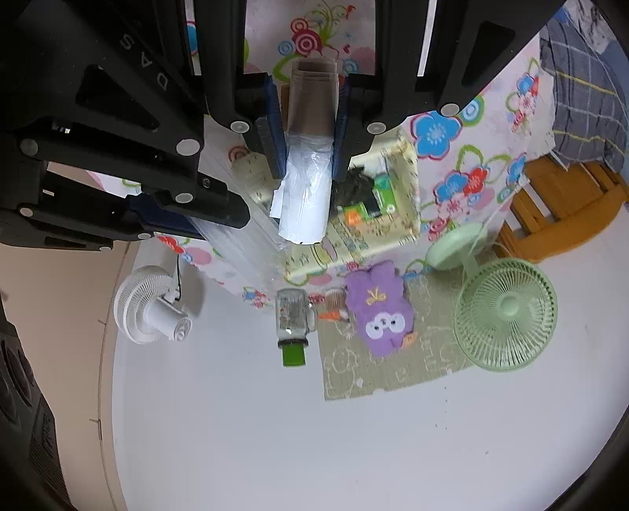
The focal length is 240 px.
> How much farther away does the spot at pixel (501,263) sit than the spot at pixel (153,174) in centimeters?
My estimate is 29.2 centimetres.
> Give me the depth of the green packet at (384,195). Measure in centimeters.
Approximately 30.2 centimetres.
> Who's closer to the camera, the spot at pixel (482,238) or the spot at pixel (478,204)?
The spot at pixel (478,204) sits closer.
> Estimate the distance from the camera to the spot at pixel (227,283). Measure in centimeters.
The depth is 54.0 centimetres.
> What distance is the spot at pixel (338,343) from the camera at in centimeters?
59.4 centimetres from the camera.
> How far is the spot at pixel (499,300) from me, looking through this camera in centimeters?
Looks like 30.7 centimetres.
